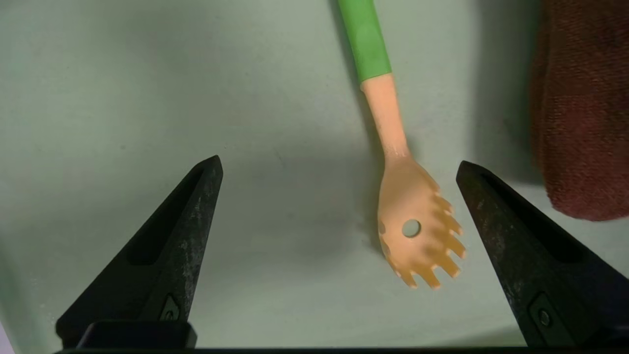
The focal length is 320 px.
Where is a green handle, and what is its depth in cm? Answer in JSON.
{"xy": [361, 23], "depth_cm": 13.9}
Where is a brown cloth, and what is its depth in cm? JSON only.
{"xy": [580, 84], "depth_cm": 11.2}
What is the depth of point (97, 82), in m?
0.157
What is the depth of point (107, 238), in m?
0.168
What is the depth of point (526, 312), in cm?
8.3
